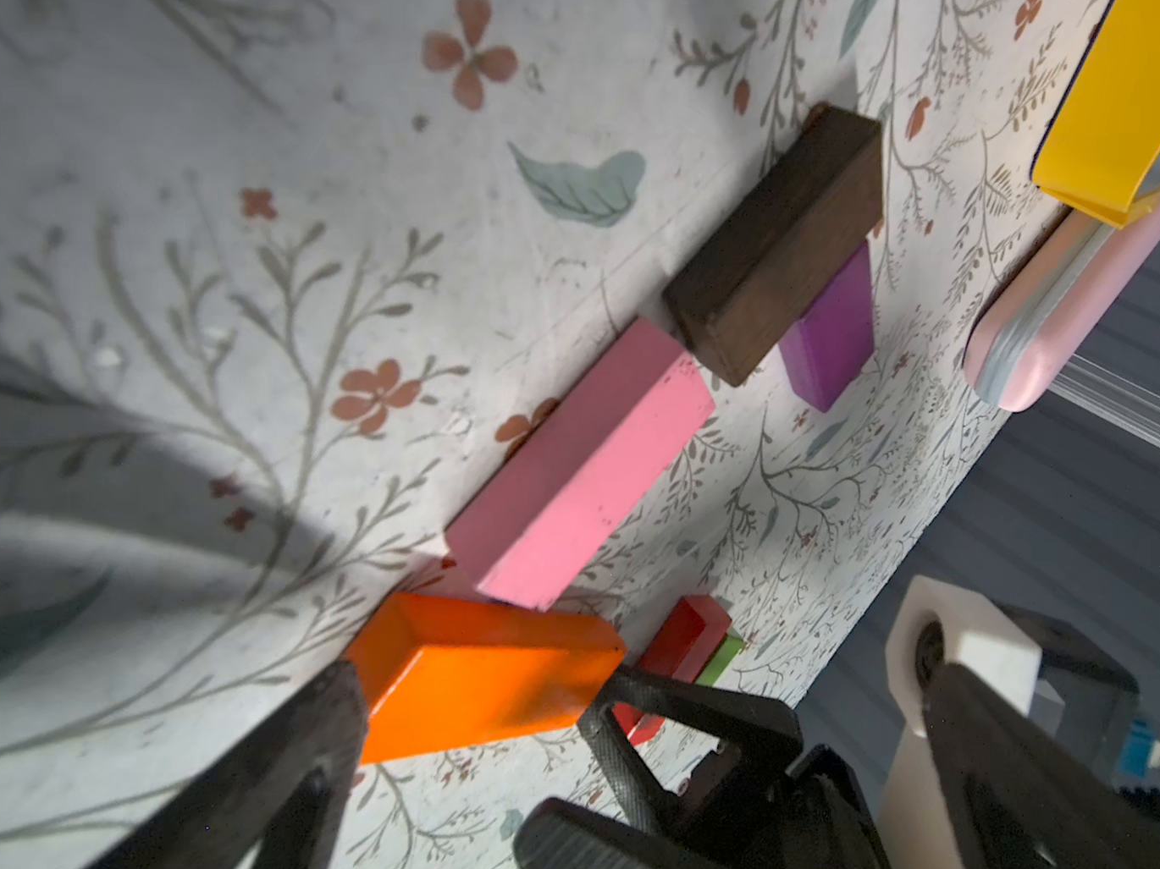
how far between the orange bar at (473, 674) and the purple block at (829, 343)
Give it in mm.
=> about 123 mm
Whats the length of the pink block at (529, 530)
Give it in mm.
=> about 59 mm
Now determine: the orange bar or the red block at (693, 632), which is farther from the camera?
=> the red block
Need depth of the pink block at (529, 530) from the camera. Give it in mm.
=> about 111 mm
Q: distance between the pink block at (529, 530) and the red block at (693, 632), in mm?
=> about 139 mm
